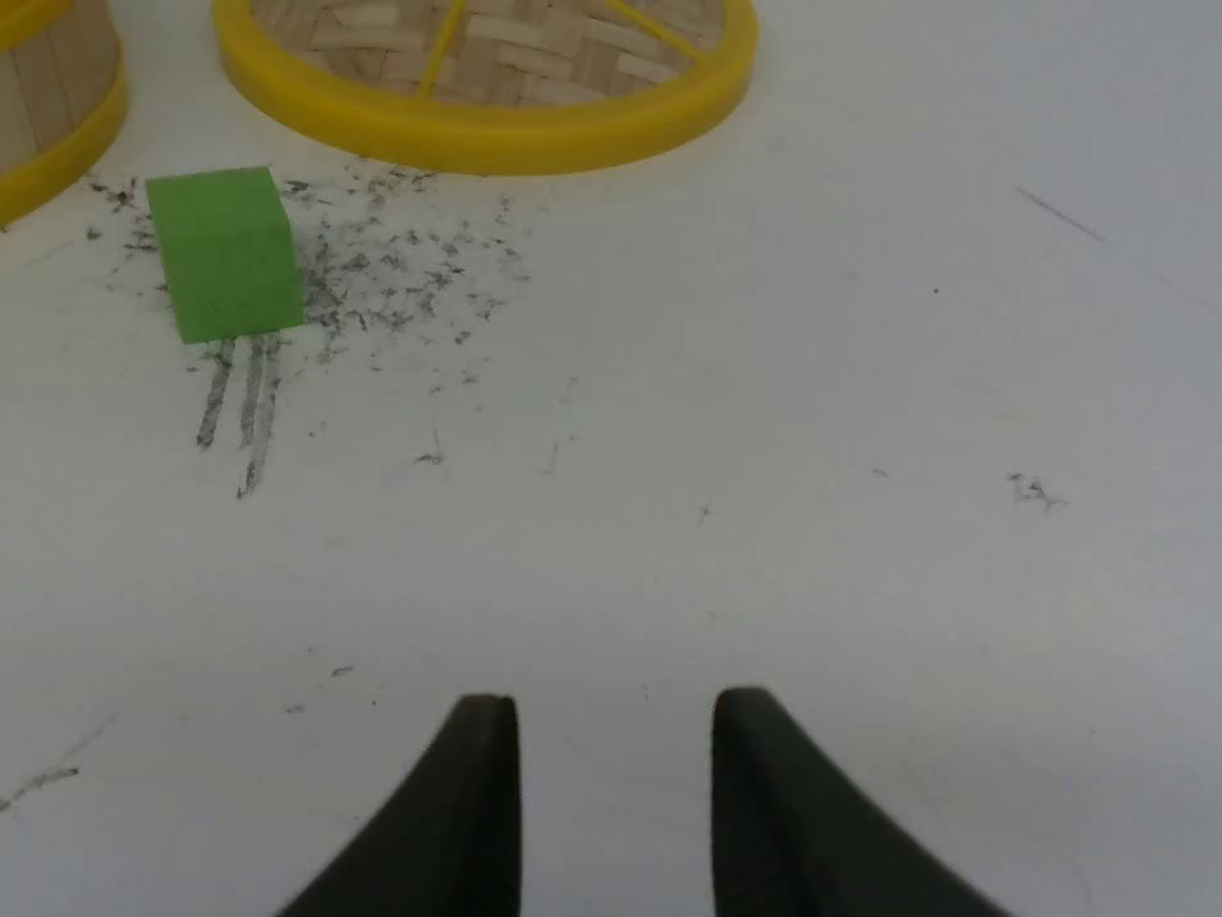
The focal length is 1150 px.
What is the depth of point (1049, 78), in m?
0.487
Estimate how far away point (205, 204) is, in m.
0.320
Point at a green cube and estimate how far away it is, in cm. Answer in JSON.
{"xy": [224, 252], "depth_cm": 31.7}
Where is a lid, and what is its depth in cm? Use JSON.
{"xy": [491, 77], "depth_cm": 43.4}
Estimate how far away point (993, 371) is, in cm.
34.1
